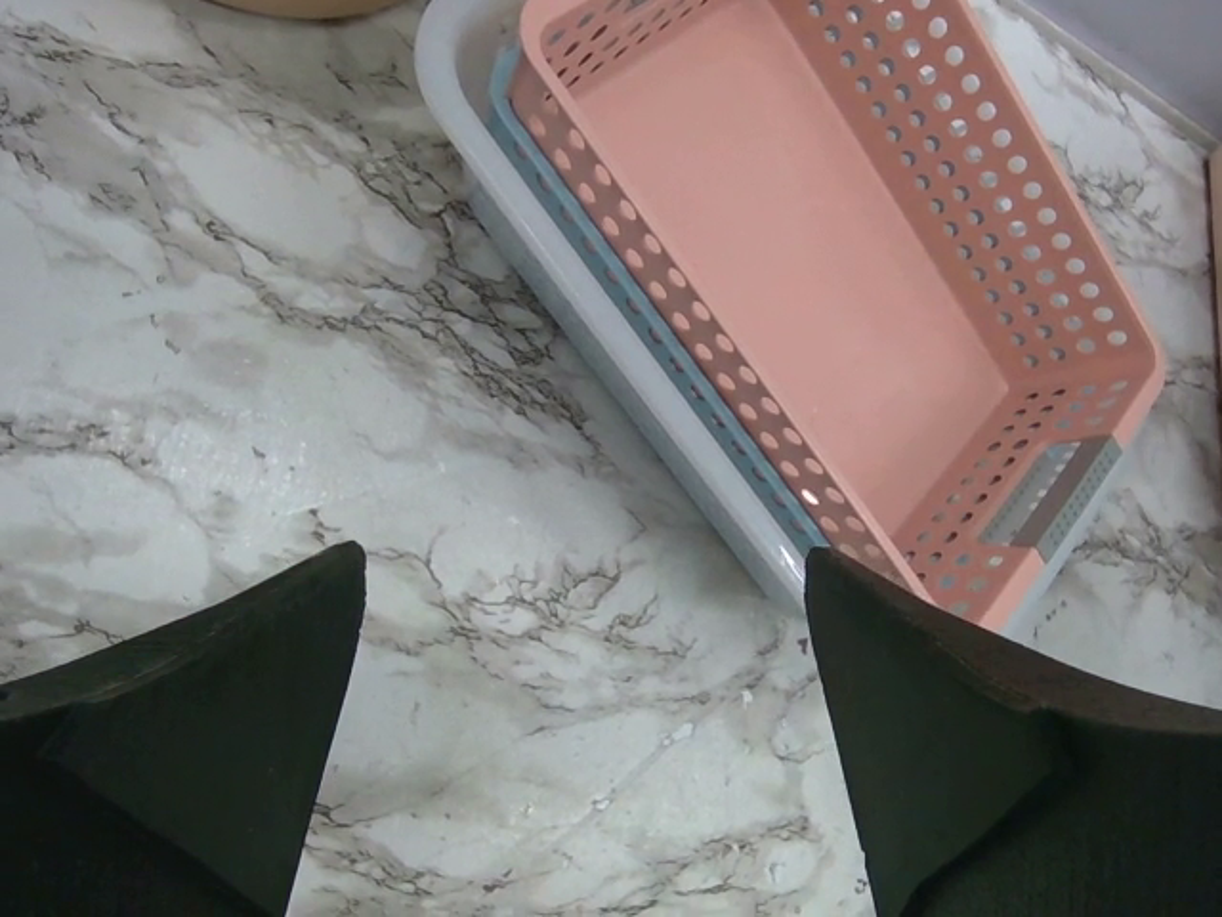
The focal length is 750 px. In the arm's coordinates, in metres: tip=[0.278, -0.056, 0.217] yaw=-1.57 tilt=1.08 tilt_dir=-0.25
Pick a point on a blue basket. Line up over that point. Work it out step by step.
Blue basket: pixel (506, 128)
Spot straight below the gripper: (404, 571)
Error right in the picture ≈ 0.012 m
Error up in the picture ≈ 0.157 m
Picture right, in the arm's axes = (cos(yaw), sin(yaw)) = (cos(-1.57), sin(-1.57)) = (0.001, -1.000)
Picture up, in the arm's axes = (-sin(yaw), cos(yaw)) = (1.000, 0.001)
Move = error right × picture right + error up × picture up = 0.012 × (0.001, -1.000) + 0.157 × (1.000, 0.001) = (0.157, -0.012) m
New position = tip + move = (0.278, -0.056) + (0.157, -0.012) = (0.435, -0.068) m
Distance to move = √(0.157² + (-0.012)²) = 0.157 m
Lined up before the move (within 0.02 m)? 0.157 ≥ 0.02, so no
